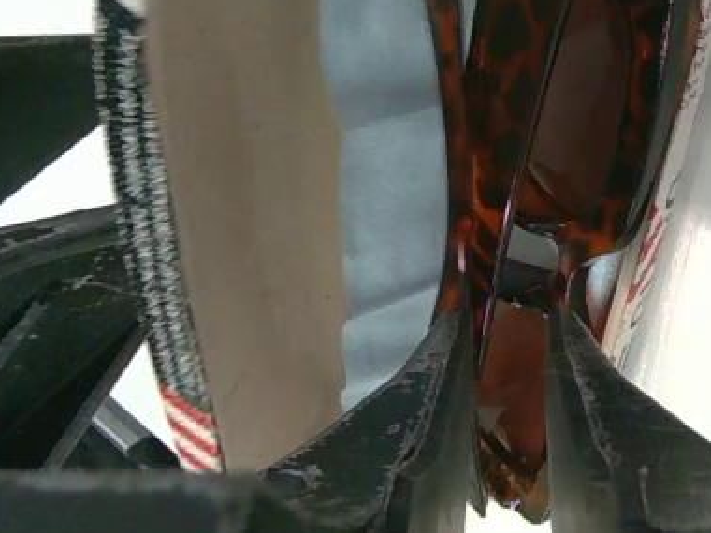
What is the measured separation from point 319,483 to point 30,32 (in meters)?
0.301

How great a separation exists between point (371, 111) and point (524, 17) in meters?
0.033

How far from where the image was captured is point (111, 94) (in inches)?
4.47

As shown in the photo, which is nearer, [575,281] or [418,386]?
[418,386]

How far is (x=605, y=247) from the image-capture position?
0.138 metres

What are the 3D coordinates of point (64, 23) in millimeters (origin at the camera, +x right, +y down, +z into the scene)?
(-101, -87, 306)

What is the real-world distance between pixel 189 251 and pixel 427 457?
0.064 meters

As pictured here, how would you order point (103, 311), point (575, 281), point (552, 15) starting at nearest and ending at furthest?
point (552, 15) < point (575, 281) < point (103, 311)

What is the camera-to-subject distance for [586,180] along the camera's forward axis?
134 mm

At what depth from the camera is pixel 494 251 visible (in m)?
0.144

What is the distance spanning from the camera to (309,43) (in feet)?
0.458

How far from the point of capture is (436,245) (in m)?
0.149

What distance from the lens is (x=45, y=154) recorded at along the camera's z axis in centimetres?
20.7

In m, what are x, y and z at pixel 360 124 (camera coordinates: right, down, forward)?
(0.001, -0.026, 0.147)

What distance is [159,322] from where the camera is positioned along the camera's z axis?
13.8cm

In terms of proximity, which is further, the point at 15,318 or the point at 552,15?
the point at 15,318

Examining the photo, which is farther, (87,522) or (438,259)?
(438,259)

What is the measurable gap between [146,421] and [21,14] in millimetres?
224

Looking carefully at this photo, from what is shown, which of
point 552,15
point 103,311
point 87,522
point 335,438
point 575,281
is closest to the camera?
point 87,522

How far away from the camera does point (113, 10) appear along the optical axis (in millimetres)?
103

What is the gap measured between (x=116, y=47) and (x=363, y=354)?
0.274 ft

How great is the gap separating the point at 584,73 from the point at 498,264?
1.48 inches

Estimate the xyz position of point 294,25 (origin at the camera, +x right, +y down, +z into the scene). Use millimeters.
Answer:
(-9, -40, 135)
